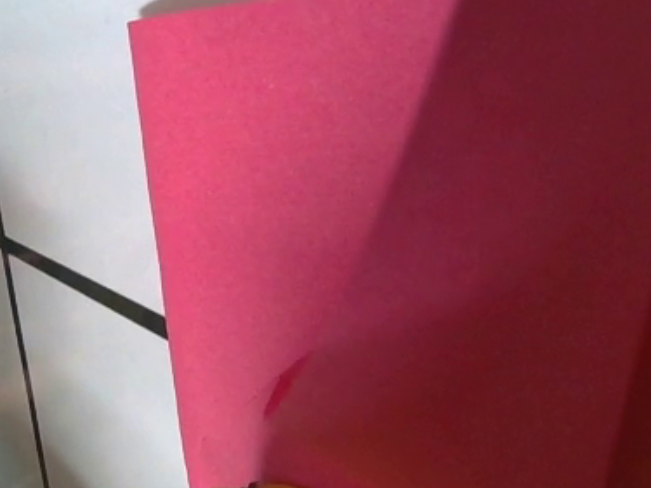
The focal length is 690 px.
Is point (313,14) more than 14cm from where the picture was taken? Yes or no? No.
